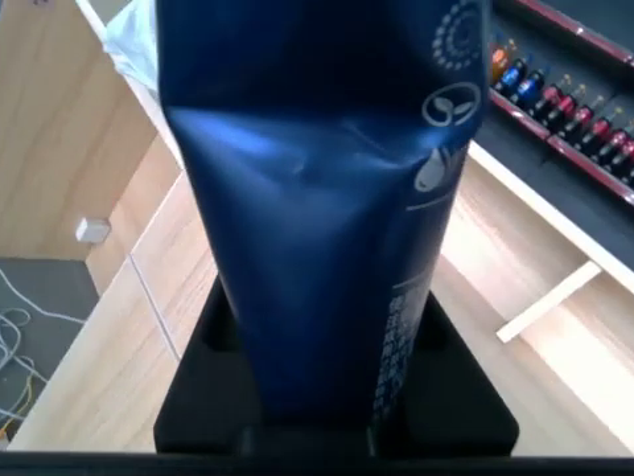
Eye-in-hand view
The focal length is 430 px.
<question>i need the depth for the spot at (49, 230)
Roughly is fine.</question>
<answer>approximately 142 cm</answer>
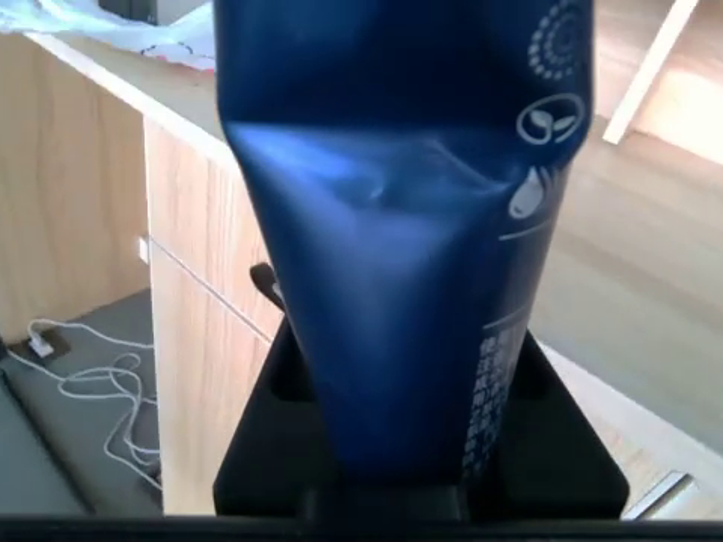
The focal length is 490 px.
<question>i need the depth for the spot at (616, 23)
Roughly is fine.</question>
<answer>approximately 61 cm</answer>
